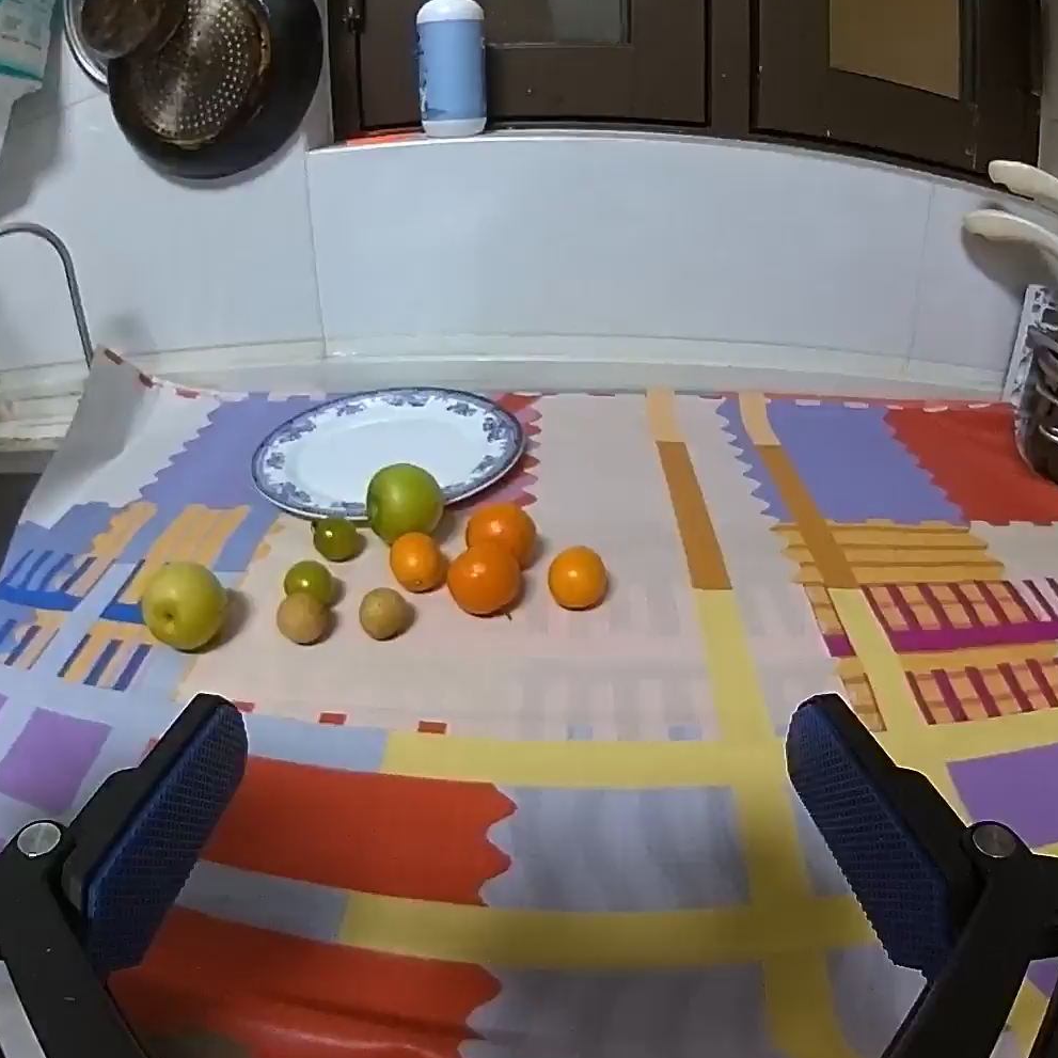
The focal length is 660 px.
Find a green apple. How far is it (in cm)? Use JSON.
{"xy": [185, 603], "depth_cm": 31.9}
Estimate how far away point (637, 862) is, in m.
0.233
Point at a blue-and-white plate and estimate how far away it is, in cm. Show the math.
Location: (315, 468)
Endpoints: (252, 475), (521, 428)
Apparent size = sqrt((521 - 252)**2 + (475 - 428)**2) = 273 px
True size ~ 22.0 cm
Distance = focal length * true size / apparent size = 660 * 22.0 / 273 = 53.2 cm
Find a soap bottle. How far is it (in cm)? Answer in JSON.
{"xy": [452, 25], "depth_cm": 45.2}
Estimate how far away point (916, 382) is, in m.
0.576
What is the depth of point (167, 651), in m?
0.336
